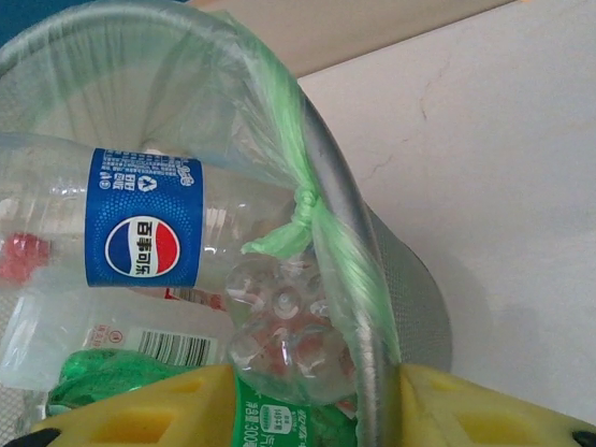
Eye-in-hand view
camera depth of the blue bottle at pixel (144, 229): 15.6 cm
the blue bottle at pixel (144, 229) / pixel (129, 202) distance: 1.1 cm
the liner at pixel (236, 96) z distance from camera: 12.9 cm
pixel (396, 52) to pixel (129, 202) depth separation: 25.4 cm
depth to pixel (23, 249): 15.6 cm
